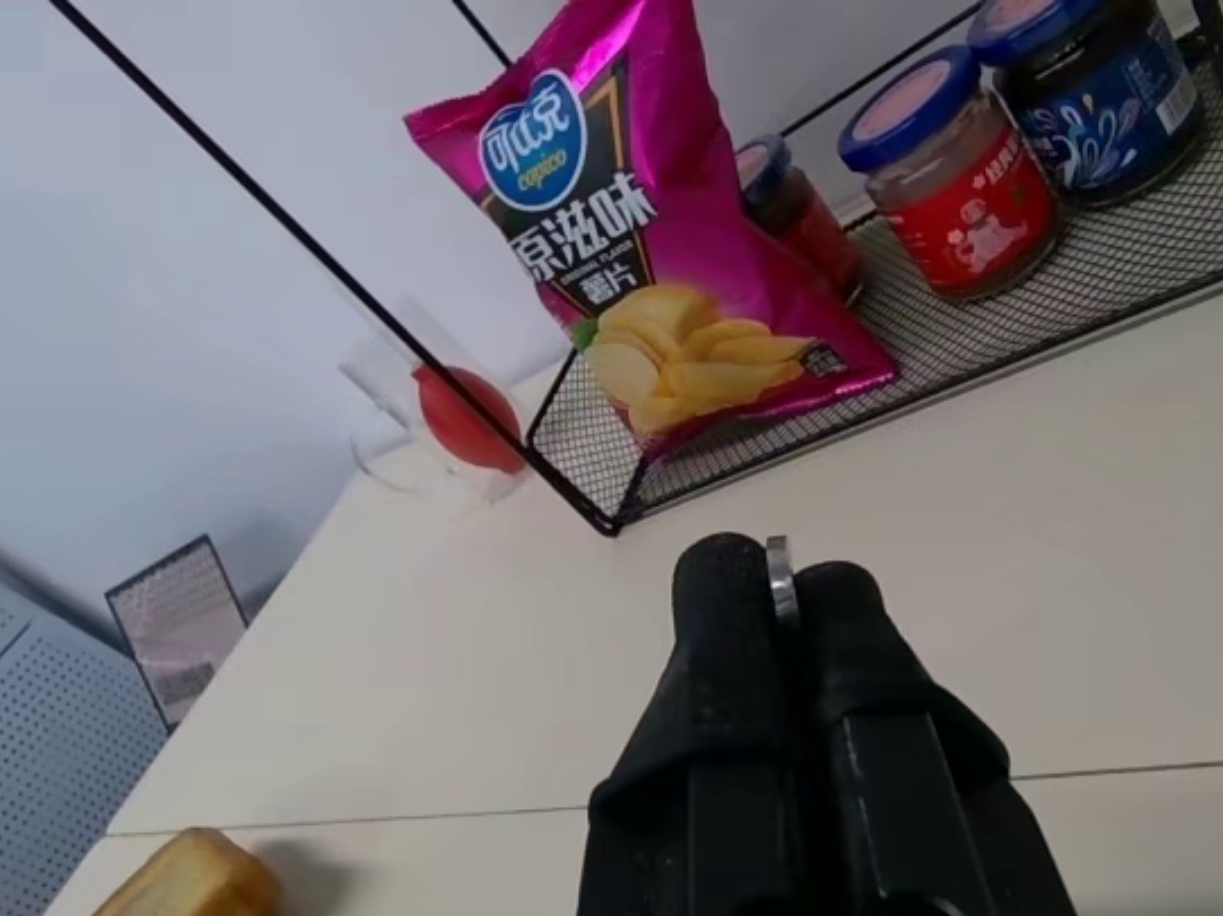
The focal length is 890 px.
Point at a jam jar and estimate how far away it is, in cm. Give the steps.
Pixel: (955, 182)
Opposite edges: (892, 82), (1021, 276)
Size in pixels = √((1021 − 892)² + (276 − 82)²) = 233 px
Physical size ≈ 9.6 cm
Distance = focal length × physical size / size in pixels = 890 × 9.6 / 233 = 36.7 cm
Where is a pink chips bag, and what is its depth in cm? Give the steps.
Pixel: (593, 152)
Opposite edges: (536, 41), (744, 414)
Size in pixels = √((744 − 536)² + (414 − 41)²) = 427 px
Physical size ≈ 17.7 cm
Distance = focal length × physical size / size in pixels = 890 × 17.7 / 427 = 36.9 cm
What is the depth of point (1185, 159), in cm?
34.6
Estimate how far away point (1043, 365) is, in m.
0.323
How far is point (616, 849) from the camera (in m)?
0.066
